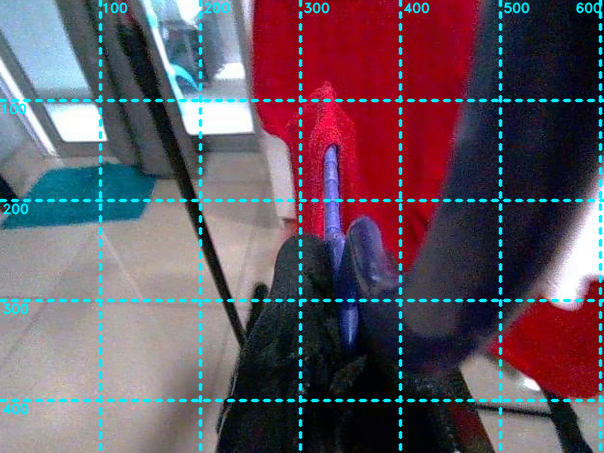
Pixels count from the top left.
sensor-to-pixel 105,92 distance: 1.122 m
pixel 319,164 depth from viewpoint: 0.145 m
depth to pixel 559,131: 0.050 m
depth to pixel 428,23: 0.275 m
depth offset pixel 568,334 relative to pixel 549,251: 0.496 m
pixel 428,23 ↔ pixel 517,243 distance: 0.273 m
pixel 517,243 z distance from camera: 0.054 m
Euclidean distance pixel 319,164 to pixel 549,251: 0.099 m
